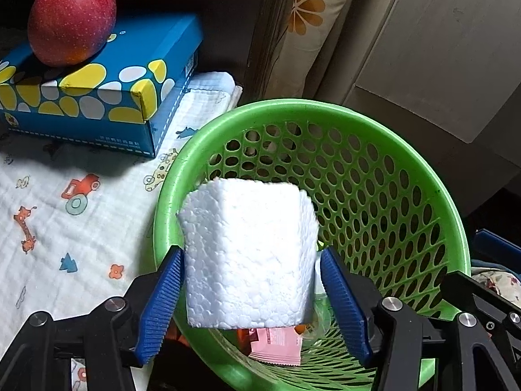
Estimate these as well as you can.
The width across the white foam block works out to 5.5 centimeters.
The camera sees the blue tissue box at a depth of 18.4 centimeters.
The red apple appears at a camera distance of 15.1 centimeters.
